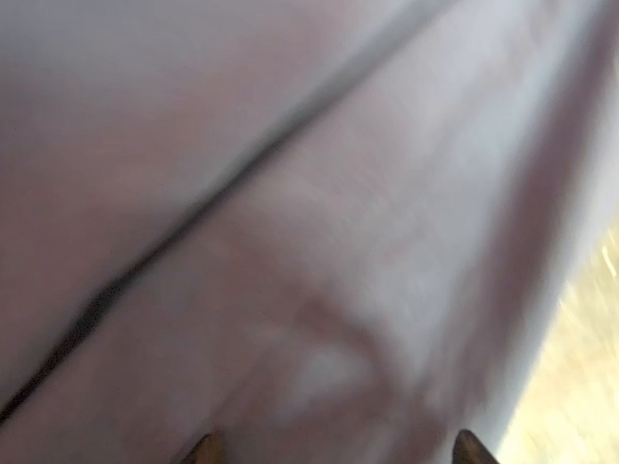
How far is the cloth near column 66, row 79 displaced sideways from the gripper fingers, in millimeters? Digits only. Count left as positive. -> +62
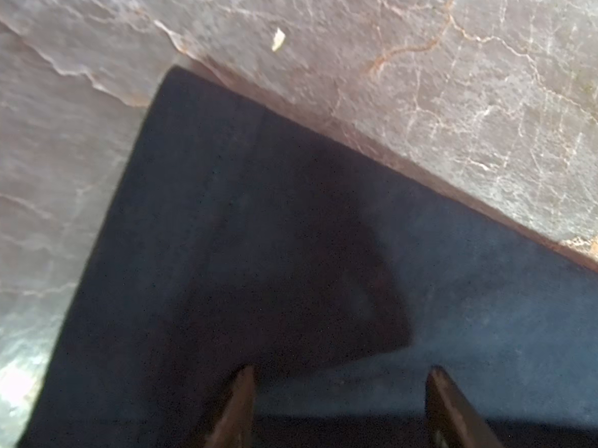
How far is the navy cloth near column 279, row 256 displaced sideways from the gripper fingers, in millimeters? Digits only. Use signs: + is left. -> +17
